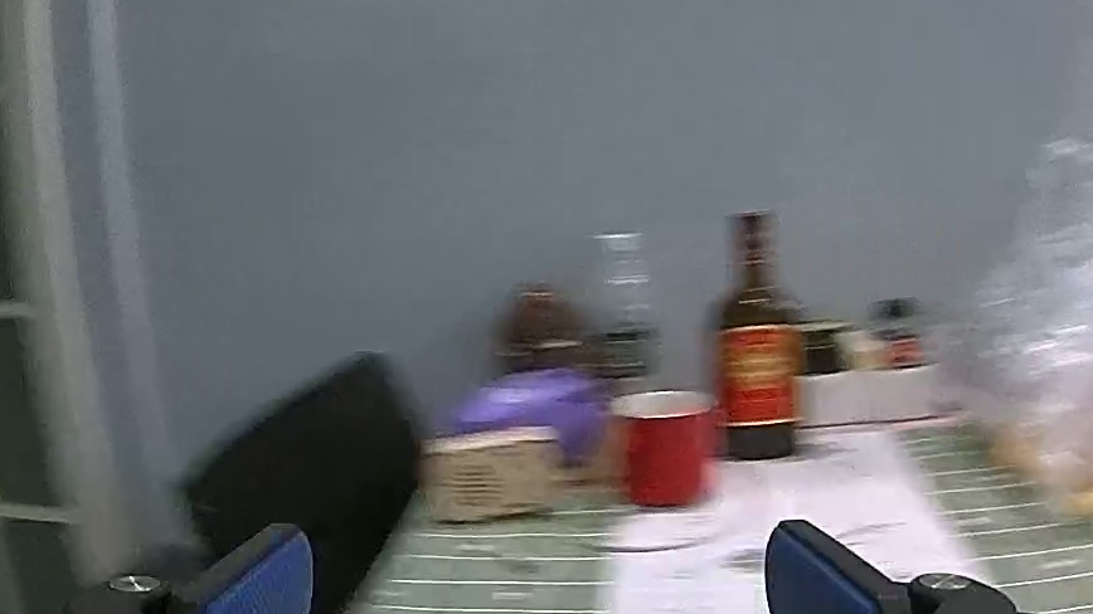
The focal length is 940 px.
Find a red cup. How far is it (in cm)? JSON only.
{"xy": [666, 444], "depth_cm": 83.1}
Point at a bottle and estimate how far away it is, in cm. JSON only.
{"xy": [757, 344], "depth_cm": 91.9}
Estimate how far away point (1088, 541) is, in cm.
66.5
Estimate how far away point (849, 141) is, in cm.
103.5
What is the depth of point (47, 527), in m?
1.423
